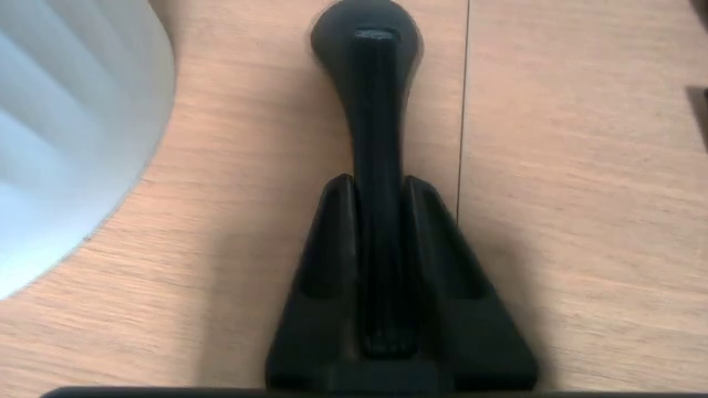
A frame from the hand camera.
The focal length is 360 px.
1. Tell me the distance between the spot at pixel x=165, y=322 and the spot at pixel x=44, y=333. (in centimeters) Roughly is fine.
4 centimeters
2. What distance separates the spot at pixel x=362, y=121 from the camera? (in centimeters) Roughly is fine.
13 centimeters
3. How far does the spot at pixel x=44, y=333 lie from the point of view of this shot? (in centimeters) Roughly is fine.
12 centimeters
